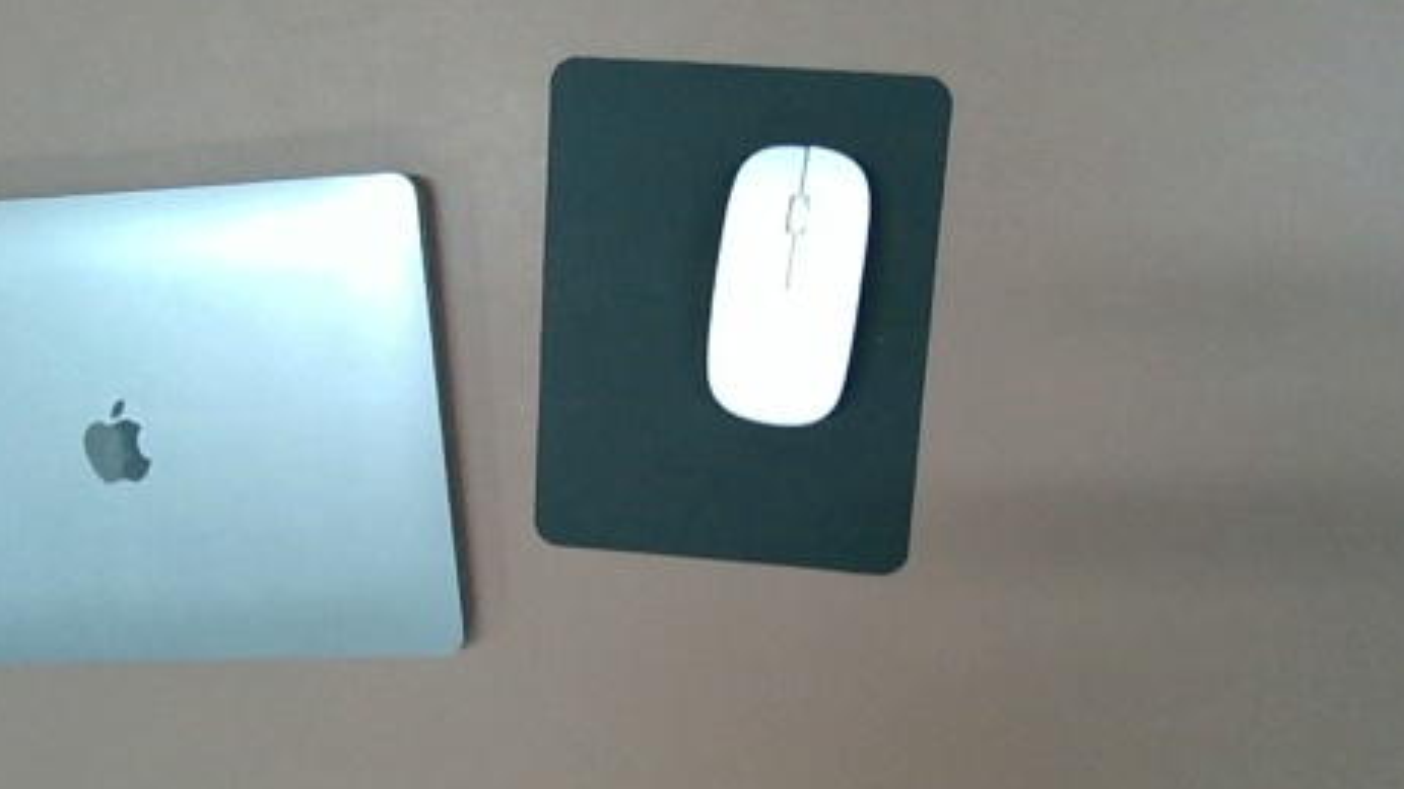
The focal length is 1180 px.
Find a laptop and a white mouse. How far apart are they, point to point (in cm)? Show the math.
Laptop: at (126, 428), depth ≈ 52.4 cm
White mouse: at (796, 208), depth ≈ 46.9 cm
Offset across the image ≈ 30.8 cm
Depth offset = 52.4 - 46.9 = 5.5 cm
Distance = √(offset across the image² + depth offset²) = √(30.8² + 5.5²) = 31.3 cm
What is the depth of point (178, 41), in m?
0.498
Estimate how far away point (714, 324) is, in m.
0.484
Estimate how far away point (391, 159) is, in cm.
50.0
